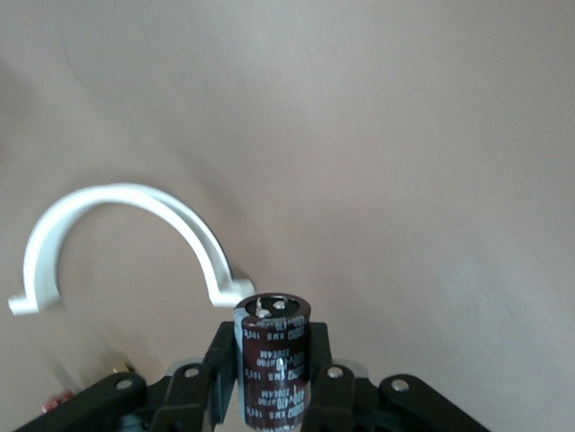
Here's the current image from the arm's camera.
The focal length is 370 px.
the dark brown electrolytic capacitor at (272, 366) vs the point at (79, 251) nearer	dark brown electrolytic capacitor at (272, 366)
the point at (296, 54) vs the point at (265, 328) nearer	point at (265, 328)
the point at (411, 148) vs the point at (172, 290) nearer	point at (411, 148)
the point at (114, 40) / the point at (296, 54) distance (centimeters)	13.3
measured depth of the point at (314, 120) (centimeters)	25.9
estimated depth of the point at (114, 40) (centimeters)	27.0
